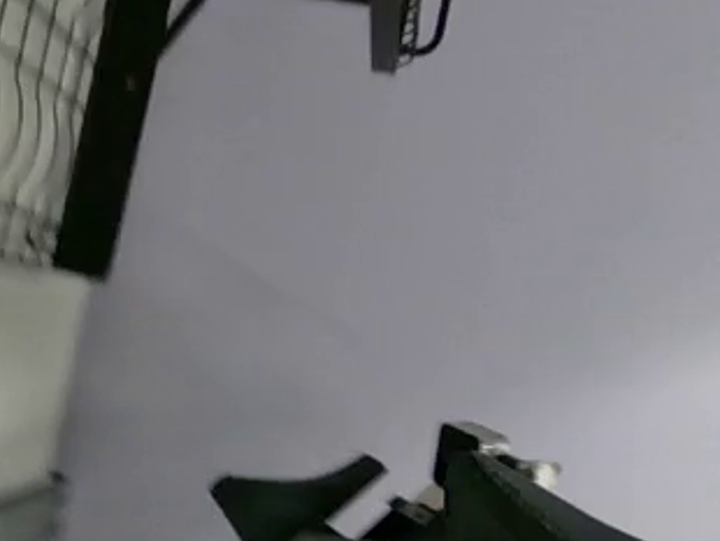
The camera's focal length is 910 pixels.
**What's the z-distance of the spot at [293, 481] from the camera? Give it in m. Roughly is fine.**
0.54 m.

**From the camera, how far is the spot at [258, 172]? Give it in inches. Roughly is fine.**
35 in.

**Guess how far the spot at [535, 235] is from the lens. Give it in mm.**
886 mm.

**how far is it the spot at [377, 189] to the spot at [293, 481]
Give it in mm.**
415 mm.

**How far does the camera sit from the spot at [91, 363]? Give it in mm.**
896 mm.

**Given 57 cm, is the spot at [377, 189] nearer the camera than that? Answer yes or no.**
No.

